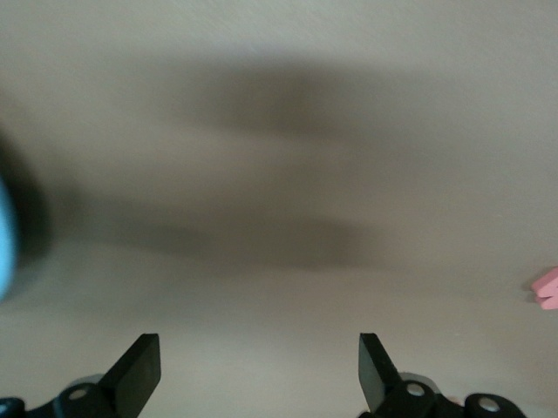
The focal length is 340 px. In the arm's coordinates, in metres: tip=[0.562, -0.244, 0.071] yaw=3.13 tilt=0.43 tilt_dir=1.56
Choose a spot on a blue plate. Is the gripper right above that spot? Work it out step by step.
Blue plate: pixel (9, 241)
Where the gripper would land: (265, 247)
Error right in the image ≈ -0.146 m
Error up in the image ≈ 0.028 m
Image right, in the arm's axes = (cos(yaw), sin(yaw)) = (cos(3.13), sin(3.13)) = (-1.000, 0.012)
Image up, in the arm's axes = (-sin(yaw), cos(yaw)) = (-0.012, -1.000)
Move = error right × image right + error up × image up = -0.146 × (-1.000, 0.012) + 0.028 × (-0.012, -1.000) = (0.146, -0.030) m
Goal = tip + move = (0.562, -0.244) + (0.146, -0.030) = (0.708, -0.274) m
Length of the move = √(0.146² + (-0.030)²) = 0.149 m
Lined up (within 0.02 m)? 0.149 ≥ 0.02, so no
